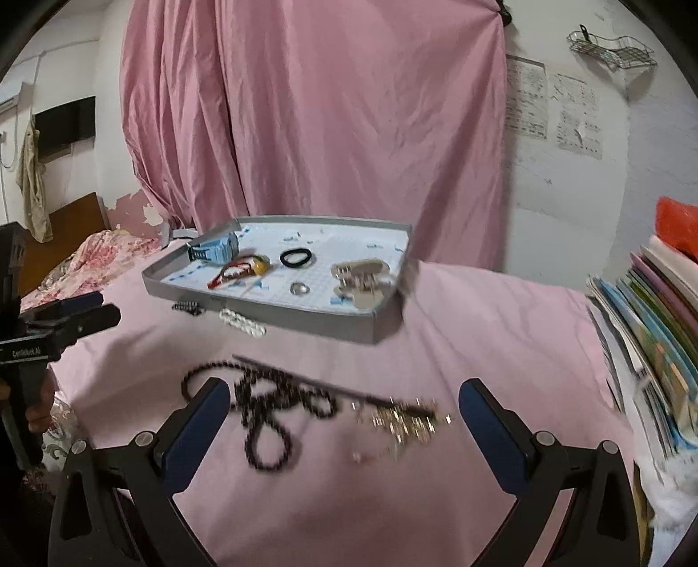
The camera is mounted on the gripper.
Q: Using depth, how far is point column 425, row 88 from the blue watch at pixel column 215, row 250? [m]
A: roughly 0.692 m
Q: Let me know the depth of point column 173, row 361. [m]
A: The depth is 0.218 m.
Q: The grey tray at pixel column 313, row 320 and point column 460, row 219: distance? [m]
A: 0.706 m
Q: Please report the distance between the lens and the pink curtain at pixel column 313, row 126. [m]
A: Around 0.814 m.
